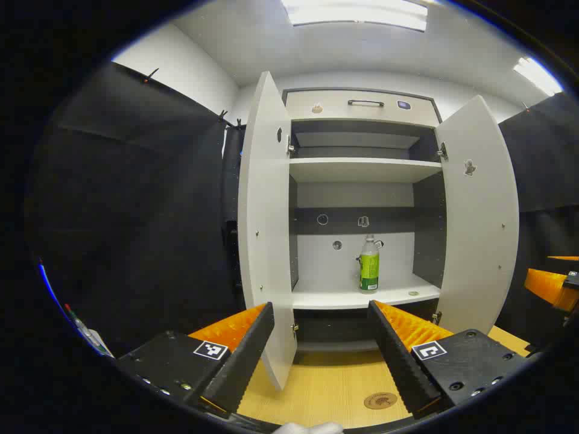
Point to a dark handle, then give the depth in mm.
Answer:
(366,103), 449 mm

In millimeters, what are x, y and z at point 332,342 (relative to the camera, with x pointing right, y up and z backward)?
(115, -466, -505)

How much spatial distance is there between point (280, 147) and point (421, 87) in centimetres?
197.7

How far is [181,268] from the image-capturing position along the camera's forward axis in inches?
32.18

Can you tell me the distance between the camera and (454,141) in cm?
33.2

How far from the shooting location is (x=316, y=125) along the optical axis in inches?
20.33

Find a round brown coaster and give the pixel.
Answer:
[380, 400]

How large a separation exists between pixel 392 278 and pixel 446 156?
533mm

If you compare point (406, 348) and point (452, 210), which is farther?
point (452, 210)

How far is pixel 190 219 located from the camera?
900 millimetres

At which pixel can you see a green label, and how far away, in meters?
(369, 265), 0.515 meters

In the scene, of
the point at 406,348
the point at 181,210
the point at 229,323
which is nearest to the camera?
the point at 406,348

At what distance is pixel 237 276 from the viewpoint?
1.15 m

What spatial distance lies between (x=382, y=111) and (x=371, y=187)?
33.6 centimetres

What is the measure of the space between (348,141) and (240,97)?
157.4cm

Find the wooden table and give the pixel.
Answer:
(329, 386)

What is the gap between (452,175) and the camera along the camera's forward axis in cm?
37.0

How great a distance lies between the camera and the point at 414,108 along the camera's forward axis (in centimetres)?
41.8

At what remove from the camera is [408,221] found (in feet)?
2.17

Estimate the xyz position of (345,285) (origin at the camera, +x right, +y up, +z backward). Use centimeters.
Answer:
(18.4, -27.0, -61.7)

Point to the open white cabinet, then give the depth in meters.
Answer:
[359, 170], 0.534 meters

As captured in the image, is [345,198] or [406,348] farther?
[345,198]

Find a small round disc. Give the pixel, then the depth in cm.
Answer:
(414, 293), 45.2 cm
